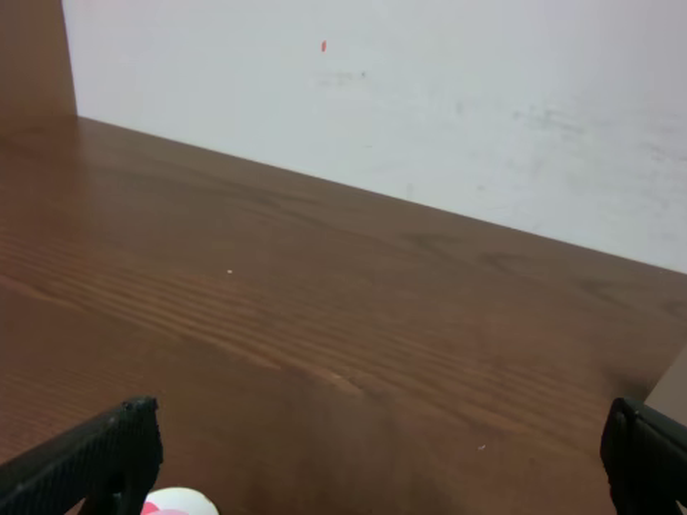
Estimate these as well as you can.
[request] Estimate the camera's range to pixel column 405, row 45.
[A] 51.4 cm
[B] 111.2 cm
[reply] [A] 51.4 cm
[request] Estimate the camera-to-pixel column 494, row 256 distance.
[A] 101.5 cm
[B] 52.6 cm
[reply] [B] 52.6 cm
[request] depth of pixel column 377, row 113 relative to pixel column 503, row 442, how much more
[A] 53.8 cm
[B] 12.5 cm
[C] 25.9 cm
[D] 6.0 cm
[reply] [C] 25.9 cm
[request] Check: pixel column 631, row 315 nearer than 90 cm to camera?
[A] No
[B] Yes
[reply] [B] Yes
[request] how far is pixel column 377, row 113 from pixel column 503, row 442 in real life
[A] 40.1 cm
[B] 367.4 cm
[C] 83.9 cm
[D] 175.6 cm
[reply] [A] 40.1 cm
